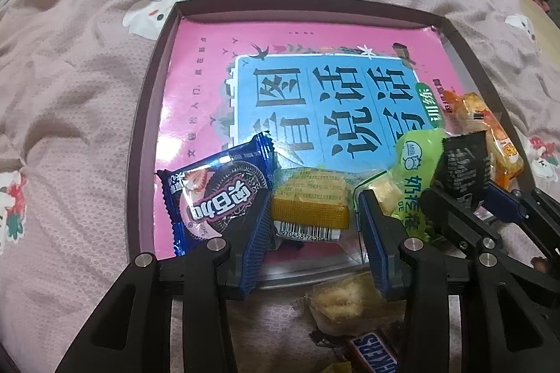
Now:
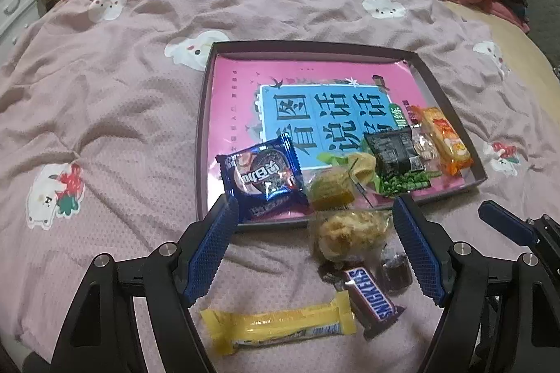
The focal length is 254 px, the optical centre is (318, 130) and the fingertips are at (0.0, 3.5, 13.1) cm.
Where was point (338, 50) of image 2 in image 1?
[347, 8]
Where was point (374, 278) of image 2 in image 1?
[389, 345]
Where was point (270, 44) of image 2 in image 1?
[254, 1]
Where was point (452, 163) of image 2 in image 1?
[505, 176]
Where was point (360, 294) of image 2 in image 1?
[367, 366]
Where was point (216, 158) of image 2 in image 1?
[158, 175]
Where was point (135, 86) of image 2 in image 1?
[78, 68]
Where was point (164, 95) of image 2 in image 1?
[110, 78]
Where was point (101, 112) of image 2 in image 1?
[40, 107]
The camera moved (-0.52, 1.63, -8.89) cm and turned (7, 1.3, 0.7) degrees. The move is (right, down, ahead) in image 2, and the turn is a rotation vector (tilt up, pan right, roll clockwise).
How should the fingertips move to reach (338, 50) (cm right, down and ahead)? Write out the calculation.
Same point in image 1: (347, 8)
Lens distortion: too large to triangulate
Depth by eye: about 33.8 cm
Right of the camera: about 2.9 cm
Down from the camera: about -11.1 cm
From the fingertips = (right, down, depth) - fingertips = (2.9, -11.1, 33.8) - (0.0, 3.5, 13.1) = (2.9, -14.6, 20.7) cm
Between the fingers? no
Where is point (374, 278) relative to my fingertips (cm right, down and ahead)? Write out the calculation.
Same point in image 1: (389, 345)
Lens distortion: too large to triangulate
Depth by eye: about 18.2 cm
Right of the camera: about 4.7 cm
Down from the camera: about 12.3 cm
From the fingertips = (right, down, depth) - fingertips = (4.7, 12.3, 18.2) - (0.0, 3.5, 13.1) = (4.7, 8.8, 5.1) cm
Between the fingers? no
